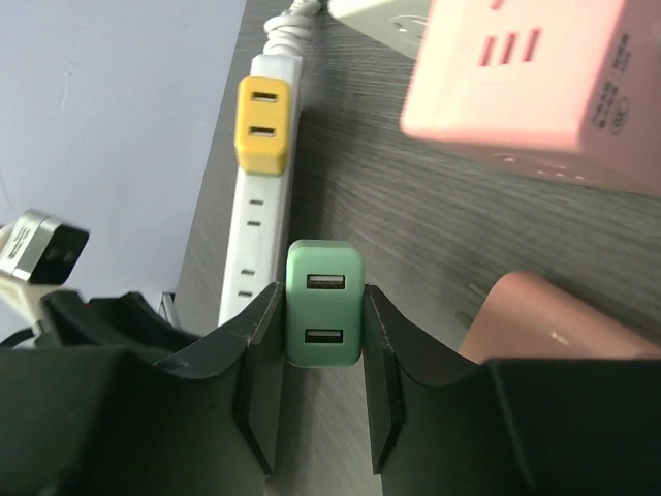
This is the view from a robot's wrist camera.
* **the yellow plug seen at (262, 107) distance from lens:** 20 centimeters
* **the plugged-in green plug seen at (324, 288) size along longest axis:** 4 centimeters
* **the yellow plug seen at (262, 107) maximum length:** 5 centimeters
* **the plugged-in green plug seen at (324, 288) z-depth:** 13 centimeters
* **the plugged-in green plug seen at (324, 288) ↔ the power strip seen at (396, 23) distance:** 12 centimeters
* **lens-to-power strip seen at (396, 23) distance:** 17 centimeters
